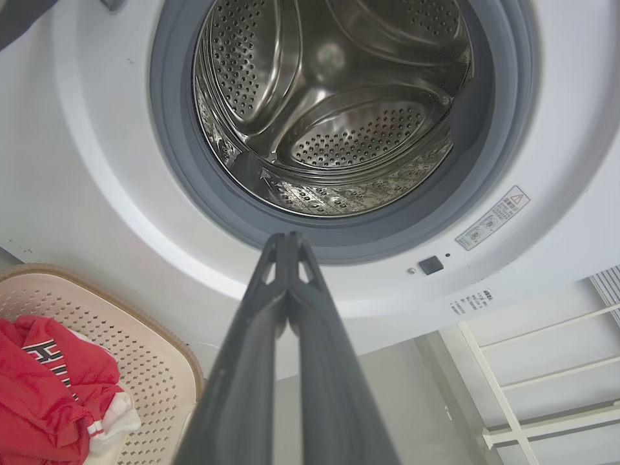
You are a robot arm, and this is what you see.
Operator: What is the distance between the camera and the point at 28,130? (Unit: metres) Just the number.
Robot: 0.295
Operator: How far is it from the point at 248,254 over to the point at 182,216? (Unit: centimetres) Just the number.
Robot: 9.4
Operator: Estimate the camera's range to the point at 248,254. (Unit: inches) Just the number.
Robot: 15.8
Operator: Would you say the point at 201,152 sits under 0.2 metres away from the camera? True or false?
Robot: False
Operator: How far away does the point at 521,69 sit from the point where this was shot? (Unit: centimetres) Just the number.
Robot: 25.3
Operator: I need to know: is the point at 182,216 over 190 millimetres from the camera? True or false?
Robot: True
